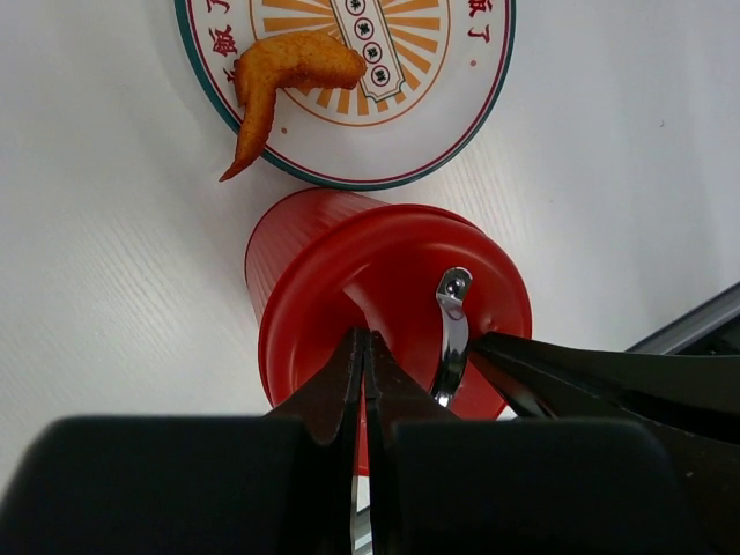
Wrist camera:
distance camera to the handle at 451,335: 150 millimeters
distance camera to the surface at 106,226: 261 millimeters
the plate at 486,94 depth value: 294 millimeters
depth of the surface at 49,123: 239 millimeters
